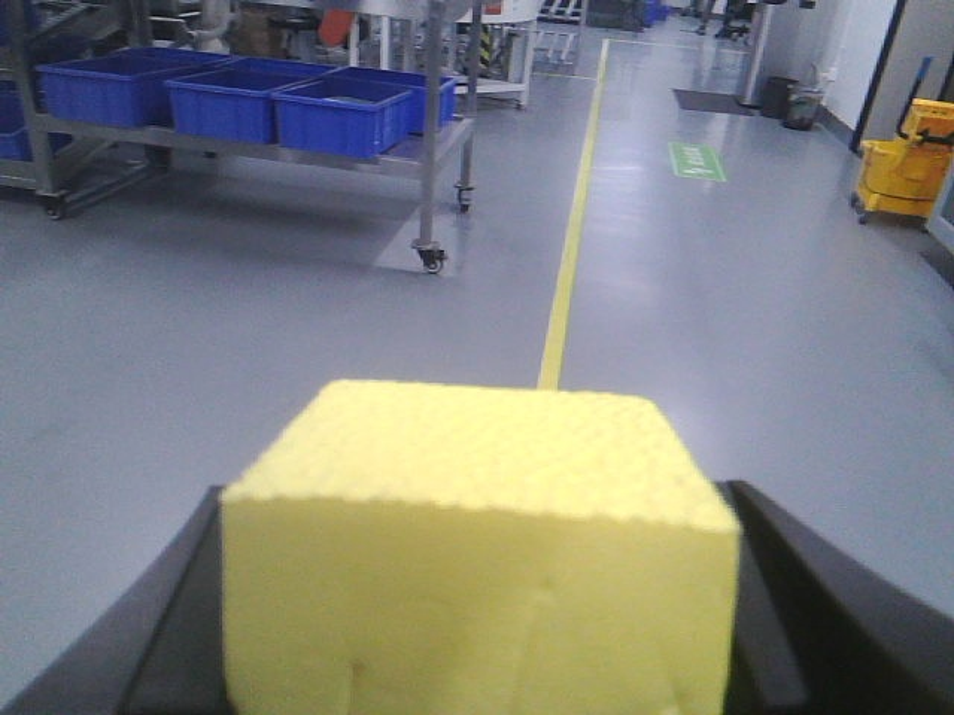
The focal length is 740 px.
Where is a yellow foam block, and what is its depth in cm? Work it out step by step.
Position in the image: (477, 553)
Edges: (224, 547), (738, 547)
Span in pixels = 738 - 224 = 514 px
True span ≈ 5.1 cm
Depth = focal length · true span / span in pixels = 740 · 5.1 / 514 = 7.3 cm
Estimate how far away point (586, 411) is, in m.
0.096
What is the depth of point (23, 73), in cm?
237.6
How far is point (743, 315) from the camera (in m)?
2.472
